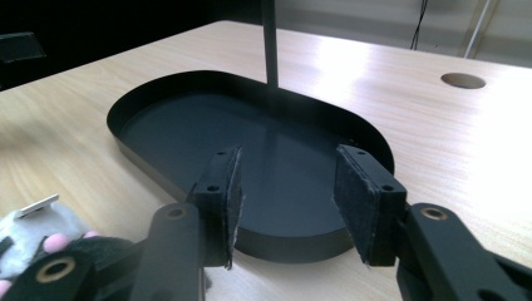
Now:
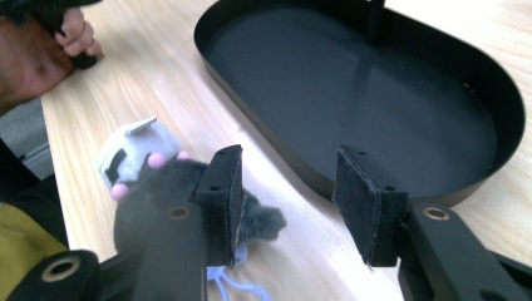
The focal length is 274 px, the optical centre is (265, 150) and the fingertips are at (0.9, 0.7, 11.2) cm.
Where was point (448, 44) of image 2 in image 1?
[331, 111]
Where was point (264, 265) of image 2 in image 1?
out of view
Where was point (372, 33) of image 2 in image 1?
[273, 108]
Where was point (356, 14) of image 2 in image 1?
[258, 95]
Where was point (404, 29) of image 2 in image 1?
[297, 103]
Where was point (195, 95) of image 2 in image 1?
[108, 177]
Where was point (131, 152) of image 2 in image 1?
[20, 238]
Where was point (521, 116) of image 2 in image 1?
[391, 158]
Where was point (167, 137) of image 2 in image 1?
[72, 217]
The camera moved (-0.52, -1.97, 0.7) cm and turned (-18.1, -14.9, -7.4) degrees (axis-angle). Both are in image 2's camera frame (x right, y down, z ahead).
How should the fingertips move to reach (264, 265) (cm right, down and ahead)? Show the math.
Same point in image 1: out of view, so can't triangulate
Depth ≈ 16.8 cm
Right of the camera = (x − centre x) × depth / focal length = (264 − 265) × 16.8 / 274 = -0.1 cm
Down from the camera = (y − centre y) × depth / focal length = (265 − 150) × 16.8 / 274 = 7.1 cm
From the fingertips = (right, down, depth) − fingertips = (-0.1, 7.1, 16.8) − (0.9, 0.7, 11.2) = (-1.0, 6.4, 5.6) cm
Between the fingers? no
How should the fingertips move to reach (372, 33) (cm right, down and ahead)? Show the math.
Same point in image 1: (273, 108)
Lens distortion: small, but the point shifts too little to triangulate reliably
Depth ≈ 24.8 cm
Right of the camera = (x − centre x) × depth / focal length = (372 − 265) × 24.8 / 274 = 9.7 cm
Down from the camera = (y − centre y) × depth / focal length = (33 − 150) × 24.8 / 274 = -10.6 cm
From the fingertips = (right, down, depth) − fingertips = (9.7, -10.6, 24.8) − (0.9, 0.7, 11.2) = (8.8, -11.3, 13.6) cm
Between the fingers? no
